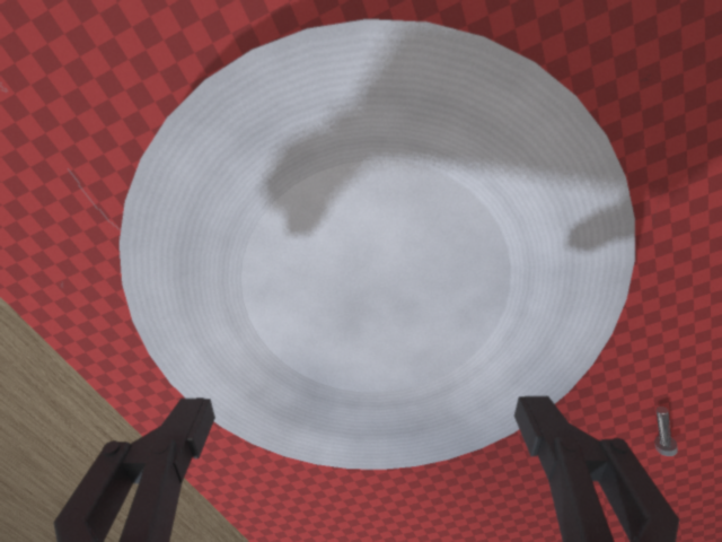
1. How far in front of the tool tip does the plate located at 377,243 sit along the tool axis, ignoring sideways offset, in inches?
2.6 in
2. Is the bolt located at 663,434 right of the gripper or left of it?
Right
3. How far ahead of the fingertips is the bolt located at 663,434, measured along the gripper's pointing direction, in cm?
6.3 cm
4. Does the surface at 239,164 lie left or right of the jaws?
Left
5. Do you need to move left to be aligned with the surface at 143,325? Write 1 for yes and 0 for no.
1
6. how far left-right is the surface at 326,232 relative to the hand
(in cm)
1.7 cm left
